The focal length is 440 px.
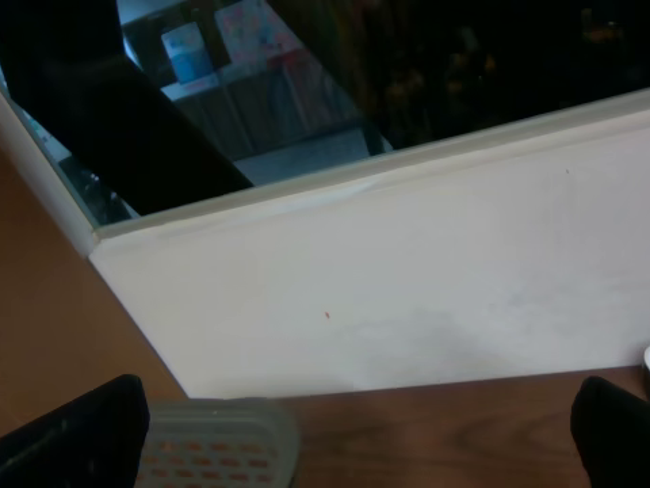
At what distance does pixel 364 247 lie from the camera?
1.974 feet

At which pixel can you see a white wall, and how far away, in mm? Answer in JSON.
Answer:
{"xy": [462, 273], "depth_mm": 586}

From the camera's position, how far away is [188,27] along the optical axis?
1.807ft

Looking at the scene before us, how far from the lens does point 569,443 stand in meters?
0.54

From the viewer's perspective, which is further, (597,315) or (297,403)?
(297,403)

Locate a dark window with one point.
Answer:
(489, 56)

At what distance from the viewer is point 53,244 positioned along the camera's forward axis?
0.68 meters

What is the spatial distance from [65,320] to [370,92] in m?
0.54

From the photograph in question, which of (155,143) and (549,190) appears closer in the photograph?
(549,190)

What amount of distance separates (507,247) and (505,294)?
75mm

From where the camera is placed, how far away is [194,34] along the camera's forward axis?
21.81 inches

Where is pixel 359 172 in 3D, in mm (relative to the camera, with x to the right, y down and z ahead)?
(45, -92, 566)

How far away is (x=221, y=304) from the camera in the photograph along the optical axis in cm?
71.3

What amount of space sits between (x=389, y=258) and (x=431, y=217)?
84 millimetres

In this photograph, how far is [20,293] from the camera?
0.62 metres

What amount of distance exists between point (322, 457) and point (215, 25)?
61.2cm

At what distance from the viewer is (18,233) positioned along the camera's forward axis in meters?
0.63

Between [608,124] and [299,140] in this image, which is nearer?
[608,124]

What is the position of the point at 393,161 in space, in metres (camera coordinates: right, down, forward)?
(0.087, -0.104, 0.553)
